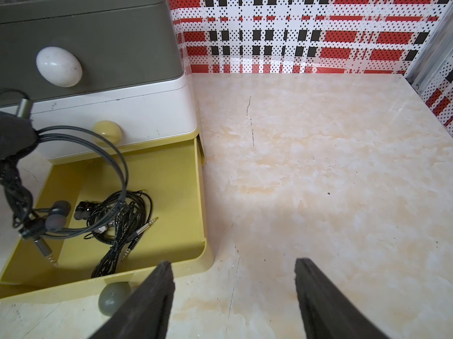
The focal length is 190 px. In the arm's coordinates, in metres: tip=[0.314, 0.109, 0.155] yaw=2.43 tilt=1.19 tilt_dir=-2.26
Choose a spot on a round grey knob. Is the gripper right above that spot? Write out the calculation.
Round grey knob: at (113, 297)
Spot straight below the gripper: (241, 313)
Gap right in the image: about -0.123 m
Gap up in the image: about 0.008 m
Image right, in the arm's axes = (cos(yaw), sin(yaw)) = (cos(2.43), sin(2.43)) = (-0.757, 0.653)
Image up, in the arm's axes = (-sin(yaw), cos(yaw)) = (-0.653, -0.757)
Move = gap right * image right + gap up * image up = -0.123 * (-0.757, 0.653) + 0.008 * (-0.653, -0.757) = (0.088, -0.086) m
Goal = tip + move = (0.314, 0.109) + (0.088, -0.086) = (0.402, 0.023) m
Length of the move = sqrt(0.088^2 + (-0.086)^2) = 0.123 m
Lined up (within 0.02 m)? 0.123 >= 0.02, so no
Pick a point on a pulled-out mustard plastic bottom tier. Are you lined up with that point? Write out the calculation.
Pulled-out mustard plastic bottom tier: at (166, 171)
Spot straight below the gripper: (241, 313)
Gap right in the image: about -0.118 m
Gap up in the image: about 0.175 m
Image right, in the arm's axes = (cos(yaw), sin(yaw)) = (cos(2.43), sin(2.43)) = (-0.757, 0.653)
Image up, in the arm's axes = (-sin(yaw), cos(yaw)) = (-0.653, -0.757)
Move = gap right * image right + gap up * image up = -0.118 * (-0.757, 0.653) + 0.175 * (-0.653, -0.757) = (-0.025, -0.210) m
Goal = tip + move = (0.314, 0.109) + (-0.025, -0.210) = (0.289, -0.101) m
Length of the move = sqrt((-0.025)^2 + (-0.210)^2) = 0.211 m
Lined up (within 0.02 m)? 0.211 >= 0.02, so no
